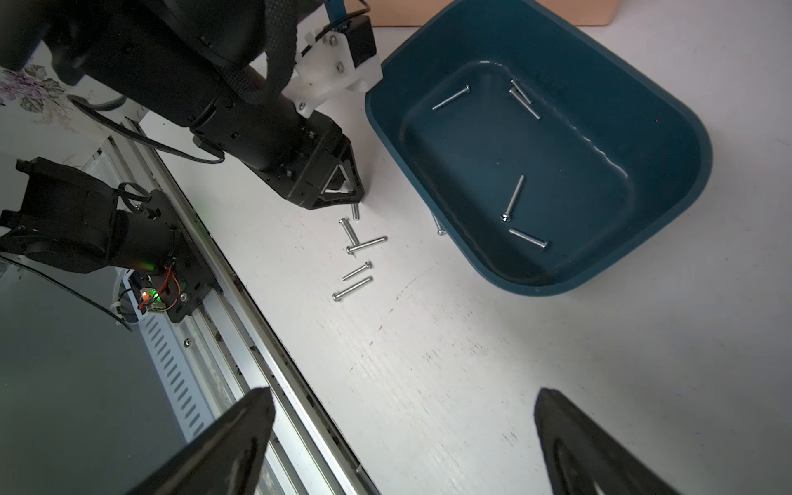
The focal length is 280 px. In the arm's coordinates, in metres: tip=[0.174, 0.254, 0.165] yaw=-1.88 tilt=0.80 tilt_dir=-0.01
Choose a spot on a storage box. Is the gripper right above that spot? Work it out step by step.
Storage box: at (668, 128)
Where the gripper would land: (453, 363)
Gap right in the image ≈ 0.158 m
Gap up in the image ≈ 0.148 m
Image right, in the arm's axes = (cos(yaw), sin(yaw)) = (cos(-1.88), sin(-1.88)) = (-0.304, -0.953)
Image up, in the arm's axes = (-sin(yaw), cos(yaw)) = (0.953, -0.304)
Move = gap right × image right + gap up × image up = 0.158 × (-0.304, -0.953) + 0.148 × (0.953, -0.304) = (0.093, -0.196) m
Goal = tip + move = (0.174, 0.254) + (0.093, -0.196) = (0.267, 0.058) m
Distance to move = √(0.093² + (-0.196)²) = 0.217 m
Lined up (within 0.02 m)? 0.217 ≥ 0.02, so no
